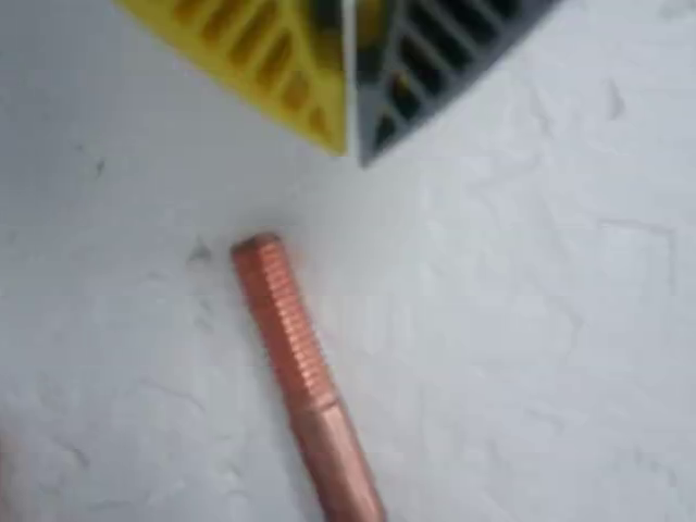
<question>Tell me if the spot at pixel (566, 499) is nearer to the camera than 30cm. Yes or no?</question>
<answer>yes</answer>
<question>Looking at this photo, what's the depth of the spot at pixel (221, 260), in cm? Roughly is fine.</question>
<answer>about 18cm</answer>
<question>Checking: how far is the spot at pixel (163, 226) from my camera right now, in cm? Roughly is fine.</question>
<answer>about 18cm</answer>
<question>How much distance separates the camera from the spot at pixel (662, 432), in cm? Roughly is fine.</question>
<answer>about 17cm</answer>
